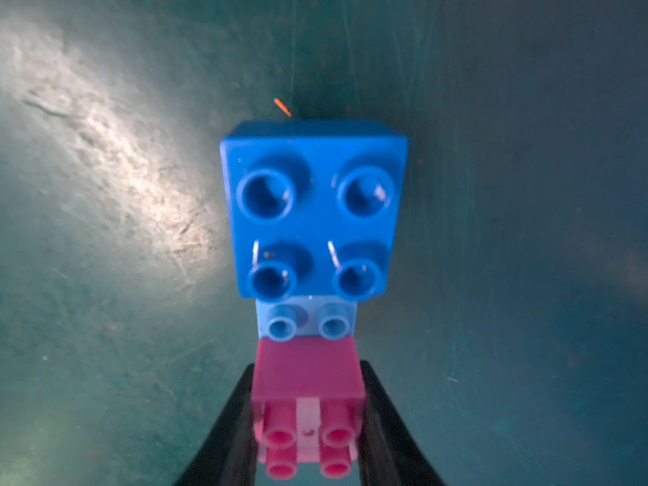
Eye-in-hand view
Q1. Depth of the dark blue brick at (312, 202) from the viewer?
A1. Approximately 0.061 m.

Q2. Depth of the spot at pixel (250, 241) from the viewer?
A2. Approximately 0.064 m.

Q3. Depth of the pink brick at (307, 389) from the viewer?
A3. Approximately 0.077 m.

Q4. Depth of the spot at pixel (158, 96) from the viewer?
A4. Approximately 0.070 m.

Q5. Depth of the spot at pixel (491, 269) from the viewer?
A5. Approximately 0.119 m.

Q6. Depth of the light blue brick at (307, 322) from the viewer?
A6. Approximately 0.086 m.

